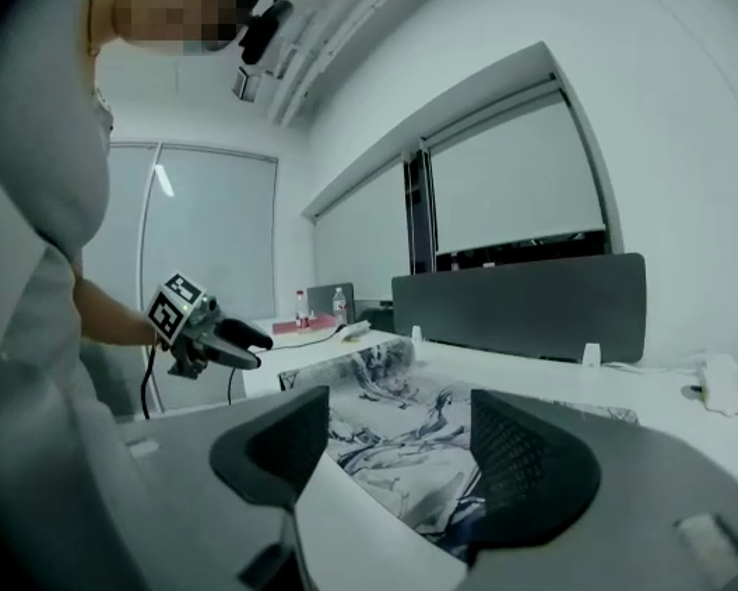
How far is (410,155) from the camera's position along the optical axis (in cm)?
105.2

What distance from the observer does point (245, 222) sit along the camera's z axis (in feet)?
5.81

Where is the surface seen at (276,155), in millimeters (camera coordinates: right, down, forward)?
(-973, -1395, 1838)

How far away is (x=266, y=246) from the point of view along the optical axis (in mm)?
1871

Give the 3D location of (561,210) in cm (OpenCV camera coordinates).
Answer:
(63.7, -28.7, 50.6)

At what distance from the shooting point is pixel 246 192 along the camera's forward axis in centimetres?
175.5

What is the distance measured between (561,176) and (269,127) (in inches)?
99.68

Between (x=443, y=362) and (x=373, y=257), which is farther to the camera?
(x=373, y=257)

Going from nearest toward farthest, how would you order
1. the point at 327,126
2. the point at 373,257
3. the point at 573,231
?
1. the point at 573,231
2. the point at 373,257
3. the point at 327,126

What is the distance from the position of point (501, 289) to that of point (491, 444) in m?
0.52

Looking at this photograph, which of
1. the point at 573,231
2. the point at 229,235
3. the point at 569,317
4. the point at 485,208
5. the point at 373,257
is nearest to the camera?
the point at 569,317

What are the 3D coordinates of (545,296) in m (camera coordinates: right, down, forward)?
(0.406, 0.006, 0.389)

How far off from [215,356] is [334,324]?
968 mm

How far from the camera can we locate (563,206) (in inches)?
19.52

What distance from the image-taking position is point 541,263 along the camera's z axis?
1.282ft

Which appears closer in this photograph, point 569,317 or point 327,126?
point 569,317

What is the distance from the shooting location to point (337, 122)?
4.542 ft

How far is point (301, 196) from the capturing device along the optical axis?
6.536 feet

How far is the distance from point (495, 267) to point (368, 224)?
0.99 meters

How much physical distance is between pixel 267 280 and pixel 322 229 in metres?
0.69

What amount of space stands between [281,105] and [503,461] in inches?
102.92

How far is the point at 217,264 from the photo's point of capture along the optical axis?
5.434 feet

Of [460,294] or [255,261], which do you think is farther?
[255,261]
